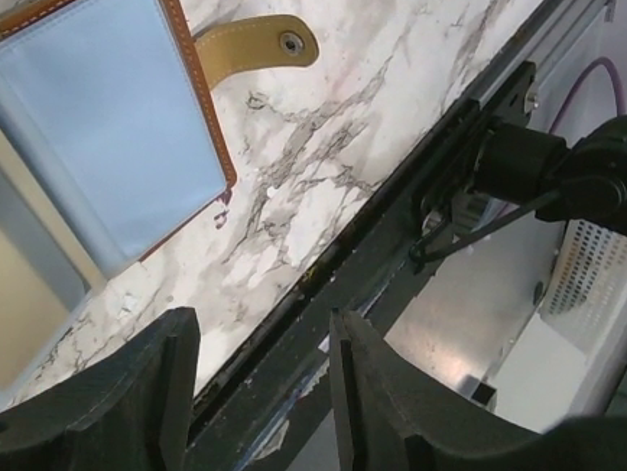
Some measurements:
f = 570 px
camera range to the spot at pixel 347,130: 0.331 m
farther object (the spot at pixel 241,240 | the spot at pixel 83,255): the spot at pixel 241,240
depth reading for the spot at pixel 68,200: 0.188 m
